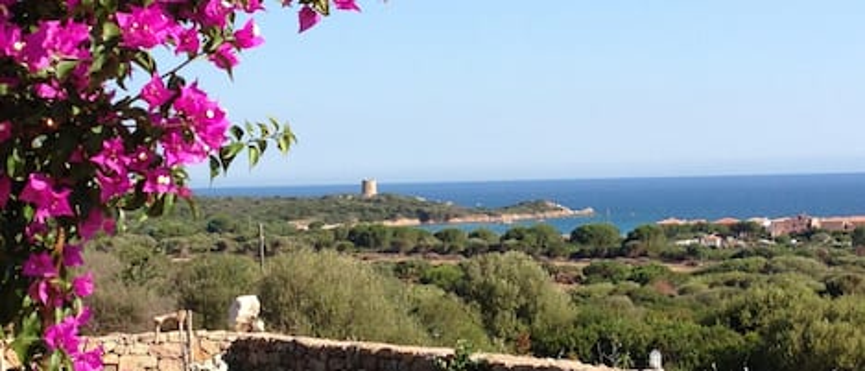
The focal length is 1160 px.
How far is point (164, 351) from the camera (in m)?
11.484
